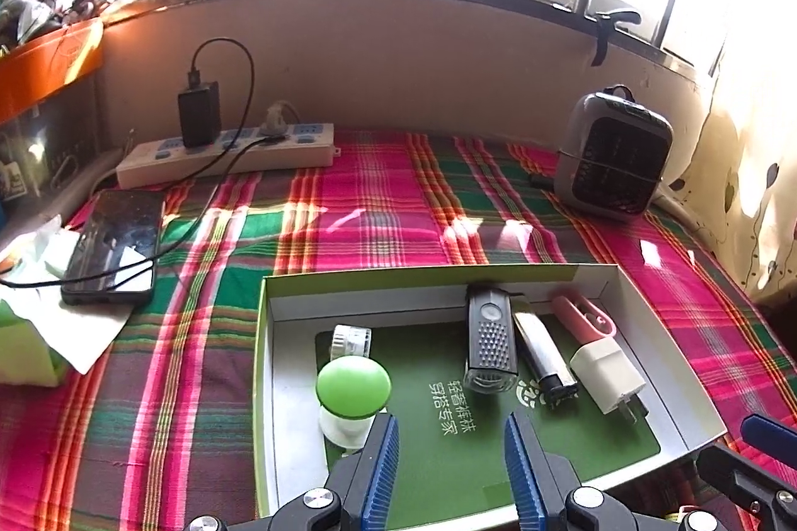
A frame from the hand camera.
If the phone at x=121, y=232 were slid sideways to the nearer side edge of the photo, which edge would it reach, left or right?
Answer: left
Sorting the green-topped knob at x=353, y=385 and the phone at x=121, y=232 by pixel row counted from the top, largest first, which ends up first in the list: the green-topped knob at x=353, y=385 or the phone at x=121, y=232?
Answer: the green-topped knob
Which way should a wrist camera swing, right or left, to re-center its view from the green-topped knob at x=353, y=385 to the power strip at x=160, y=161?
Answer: left
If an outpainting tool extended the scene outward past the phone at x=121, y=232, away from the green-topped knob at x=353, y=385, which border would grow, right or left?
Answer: left
